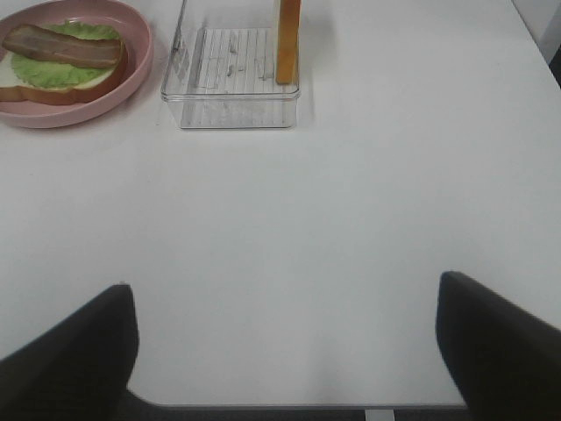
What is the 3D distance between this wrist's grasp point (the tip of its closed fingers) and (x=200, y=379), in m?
0.223

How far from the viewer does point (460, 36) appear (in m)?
0.532

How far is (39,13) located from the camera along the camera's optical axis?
54.3 centimetres

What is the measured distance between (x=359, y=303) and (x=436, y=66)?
11.97 inches

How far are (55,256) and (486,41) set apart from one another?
51.5cm

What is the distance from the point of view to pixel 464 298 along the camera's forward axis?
104 millimetres

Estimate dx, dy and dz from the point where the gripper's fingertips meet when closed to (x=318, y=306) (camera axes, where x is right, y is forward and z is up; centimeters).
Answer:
(2.9, 22.0, -5.5)

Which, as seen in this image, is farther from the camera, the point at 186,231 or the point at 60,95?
the point at 60,95

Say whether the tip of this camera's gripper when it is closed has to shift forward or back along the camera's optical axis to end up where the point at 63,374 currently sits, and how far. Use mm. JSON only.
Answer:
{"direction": "back", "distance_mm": 36}

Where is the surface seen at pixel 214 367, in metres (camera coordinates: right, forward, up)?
(-0.048, 0.317, -0.123)

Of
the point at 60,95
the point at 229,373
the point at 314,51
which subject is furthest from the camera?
the point at 314,51

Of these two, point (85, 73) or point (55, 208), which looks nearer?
point (55, 208)

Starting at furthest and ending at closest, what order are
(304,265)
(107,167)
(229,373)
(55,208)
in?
(107,167)
(55,208)
(304,265)
(229,373)

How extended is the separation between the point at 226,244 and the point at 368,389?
15.7 cm

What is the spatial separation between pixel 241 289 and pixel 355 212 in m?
0.121

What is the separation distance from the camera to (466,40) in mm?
527

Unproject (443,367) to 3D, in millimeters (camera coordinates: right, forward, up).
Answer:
(115, 313, -122)

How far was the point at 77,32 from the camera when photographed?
1.668ft

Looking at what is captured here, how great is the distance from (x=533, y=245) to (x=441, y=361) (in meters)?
0.133

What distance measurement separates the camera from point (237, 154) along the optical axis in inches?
17.01

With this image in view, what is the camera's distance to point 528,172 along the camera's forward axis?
1.348 feet

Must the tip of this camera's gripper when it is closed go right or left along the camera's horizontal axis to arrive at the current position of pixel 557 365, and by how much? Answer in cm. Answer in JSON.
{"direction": "right", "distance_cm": 4.6}

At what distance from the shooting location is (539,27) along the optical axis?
535 mm

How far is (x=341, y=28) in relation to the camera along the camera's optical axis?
0.548 m

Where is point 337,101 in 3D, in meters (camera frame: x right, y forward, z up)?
(0.061, 0.473, 0.101)

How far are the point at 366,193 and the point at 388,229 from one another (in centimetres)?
4.1
